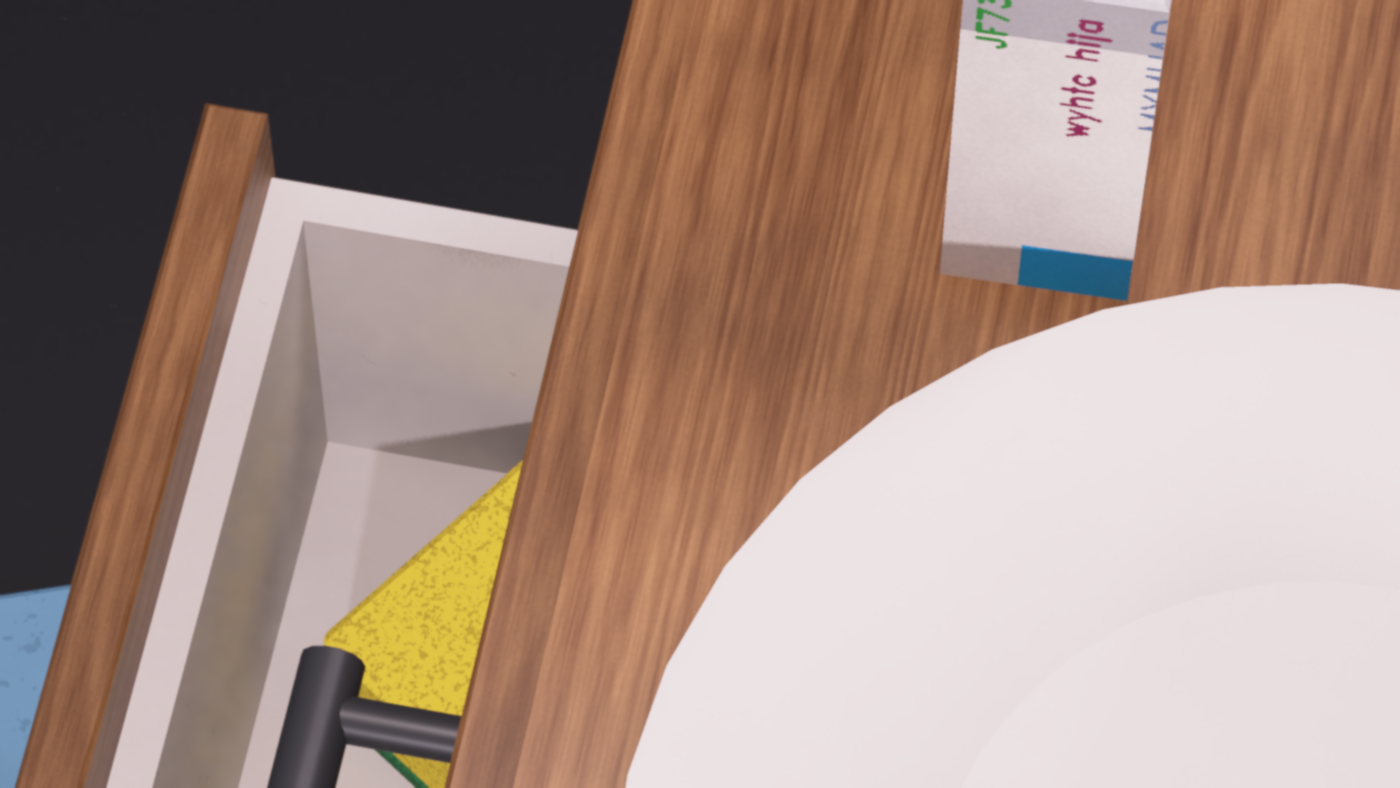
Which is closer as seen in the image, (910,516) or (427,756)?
(910,516)

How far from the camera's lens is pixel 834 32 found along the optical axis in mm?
913

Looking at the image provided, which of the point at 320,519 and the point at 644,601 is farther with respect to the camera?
the point at 320,519

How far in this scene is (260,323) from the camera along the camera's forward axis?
1.073 m

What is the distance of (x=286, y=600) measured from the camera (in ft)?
3.755

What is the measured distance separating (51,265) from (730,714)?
949mm

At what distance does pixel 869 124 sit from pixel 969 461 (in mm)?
70

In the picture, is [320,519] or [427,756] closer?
[427,756]

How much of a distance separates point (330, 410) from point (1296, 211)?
1.001 ft

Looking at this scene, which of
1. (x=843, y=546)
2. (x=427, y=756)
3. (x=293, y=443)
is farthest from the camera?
(x=293, y=443)

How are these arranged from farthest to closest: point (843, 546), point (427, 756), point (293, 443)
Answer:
point (293, 443) → point (427, 756) → point (843, 546)

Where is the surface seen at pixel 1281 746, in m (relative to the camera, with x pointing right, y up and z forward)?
(0.087, -0.053, 0.849)

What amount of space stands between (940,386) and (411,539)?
11.95 inches

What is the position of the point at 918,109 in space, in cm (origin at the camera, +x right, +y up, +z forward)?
(3.5, 4.5, 90.6)

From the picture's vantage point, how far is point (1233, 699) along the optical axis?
0.852m

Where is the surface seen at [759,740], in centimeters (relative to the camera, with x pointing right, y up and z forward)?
(0.9, -5.1, 83.9)

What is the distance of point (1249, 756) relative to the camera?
84.8 cm

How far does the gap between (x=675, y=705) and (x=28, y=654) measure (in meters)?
0.481

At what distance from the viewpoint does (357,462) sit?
116.0 cm

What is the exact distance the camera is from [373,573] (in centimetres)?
114.8

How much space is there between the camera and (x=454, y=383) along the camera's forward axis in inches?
44.46

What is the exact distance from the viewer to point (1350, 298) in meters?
0.873

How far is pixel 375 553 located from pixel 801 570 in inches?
12.19
